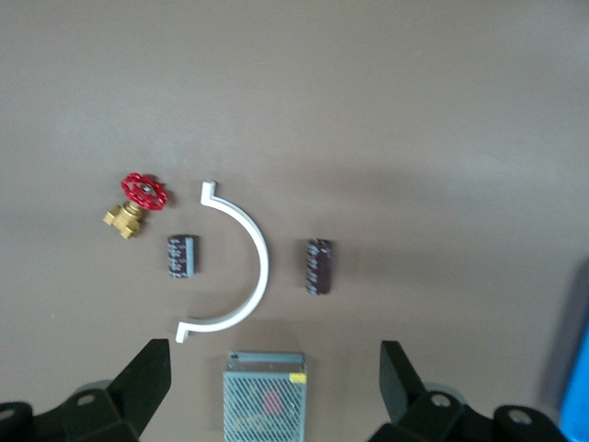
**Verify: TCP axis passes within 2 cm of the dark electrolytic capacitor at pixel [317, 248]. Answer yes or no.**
No.

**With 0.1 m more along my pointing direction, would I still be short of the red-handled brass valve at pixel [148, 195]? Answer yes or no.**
Yes.

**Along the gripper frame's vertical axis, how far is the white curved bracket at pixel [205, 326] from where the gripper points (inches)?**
The TCP, moving up or down in the tool frame to center on the white curved bracket at pixel [205, 326], needs to go 3.3 in down.

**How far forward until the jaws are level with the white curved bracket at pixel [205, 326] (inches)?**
I'd say 10.2 in.

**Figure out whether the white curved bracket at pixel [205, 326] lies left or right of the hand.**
The white curved bracket at pixel [205, 326]? left.

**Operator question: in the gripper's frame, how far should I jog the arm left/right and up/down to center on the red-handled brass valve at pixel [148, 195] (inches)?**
Go 5.9 in to the left and 2.9 in up.

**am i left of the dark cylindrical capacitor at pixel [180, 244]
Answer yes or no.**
No.

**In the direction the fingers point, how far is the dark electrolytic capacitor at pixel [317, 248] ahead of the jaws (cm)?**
25.1 cm ahead.

